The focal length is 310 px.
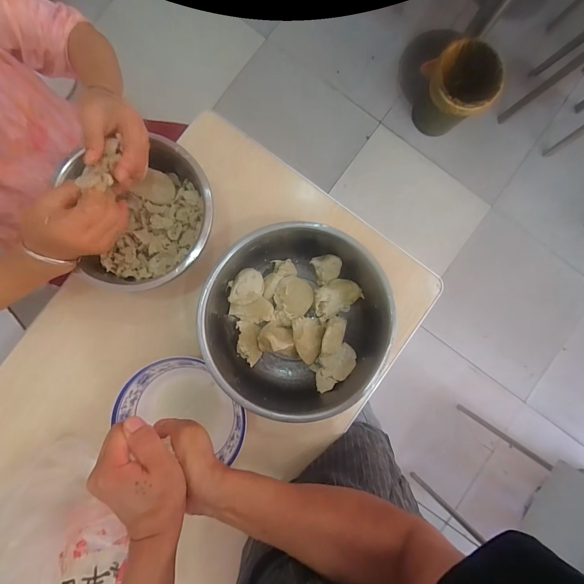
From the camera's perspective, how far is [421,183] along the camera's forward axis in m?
1.312

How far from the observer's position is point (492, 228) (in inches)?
52.92

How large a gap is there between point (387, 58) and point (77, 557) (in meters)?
1.726

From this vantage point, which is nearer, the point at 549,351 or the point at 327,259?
the point at 327,259

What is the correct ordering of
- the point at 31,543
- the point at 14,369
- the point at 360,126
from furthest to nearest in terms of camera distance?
the point at 360,126
the point at 14,369
the point at 31,543

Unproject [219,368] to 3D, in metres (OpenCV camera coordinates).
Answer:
(-0.105, 0.111, 0.454)

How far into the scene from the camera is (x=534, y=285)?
128.2 centimetres

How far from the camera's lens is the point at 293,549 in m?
0.315

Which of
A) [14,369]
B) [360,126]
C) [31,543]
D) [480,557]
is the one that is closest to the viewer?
[480,557]

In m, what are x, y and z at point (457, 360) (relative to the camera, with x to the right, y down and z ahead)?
(0.709, 0.294, 1.342)

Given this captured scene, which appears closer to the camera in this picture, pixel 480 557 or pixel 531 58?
pixel 480 557

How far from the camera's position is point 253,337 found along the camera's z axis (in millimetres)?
522

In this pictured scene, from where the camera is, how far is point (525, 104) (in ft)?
3.997

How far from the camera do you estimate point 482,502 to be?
129.2 centimetres

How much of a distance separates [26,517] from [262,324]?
1.474 ft

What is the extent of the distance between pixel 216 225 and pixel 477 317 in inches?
51.40

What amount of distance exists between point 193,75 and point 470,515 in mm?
2221

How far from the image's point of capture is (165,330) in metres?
0.549

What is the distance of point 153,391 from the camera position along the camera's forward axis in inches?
20.11

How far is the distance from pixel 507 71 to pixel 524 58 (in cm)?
8.7

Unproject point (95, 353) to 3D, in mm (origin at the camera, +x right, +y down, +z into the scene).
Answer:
(-342, 107, 543)

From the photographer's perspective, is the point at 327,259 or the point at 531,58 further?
the point at 531,58

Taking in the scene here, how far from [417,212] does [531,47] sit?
32.74 inches
